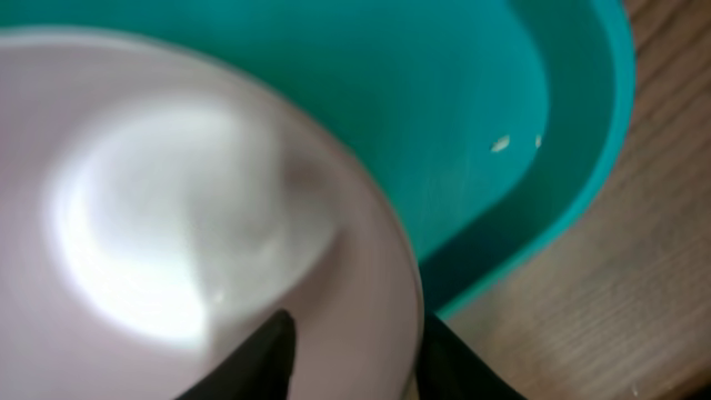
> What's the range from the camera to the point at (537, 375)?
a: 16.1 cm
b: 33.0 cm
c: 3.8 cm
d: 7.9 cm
a: 16.1 cm
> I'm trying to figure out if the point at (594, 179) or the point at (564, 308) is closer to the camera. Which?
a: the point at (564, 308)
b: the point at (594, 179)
b: the point at (594, 179)
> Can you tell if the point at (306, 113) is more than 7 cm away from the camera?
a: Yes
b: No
a: Yes
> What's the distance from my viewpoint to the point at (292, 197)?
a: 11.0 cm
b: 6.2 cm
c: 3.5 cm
a: 11.0 cm
